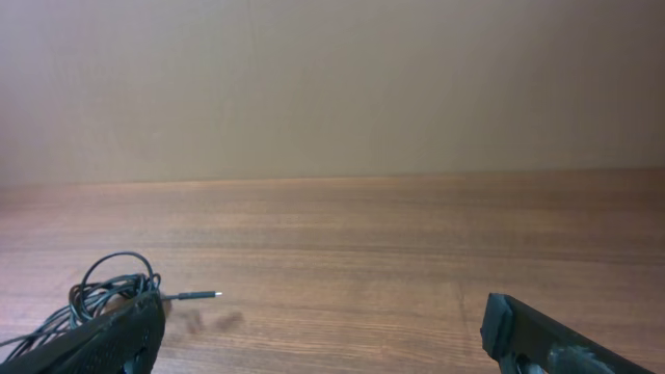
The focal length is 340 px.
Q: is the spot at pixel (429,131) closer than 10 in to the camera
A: no
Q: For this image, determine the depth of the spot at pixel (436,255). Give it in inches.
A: 15.8
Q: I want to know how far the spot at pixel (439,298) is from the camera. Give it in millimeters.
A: 339
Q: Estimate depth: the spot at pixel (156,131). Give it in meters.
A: 0.661
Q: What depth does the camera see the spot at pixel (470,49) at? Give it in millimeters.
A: 517
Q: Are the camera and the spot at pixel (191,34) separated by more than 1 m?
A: no
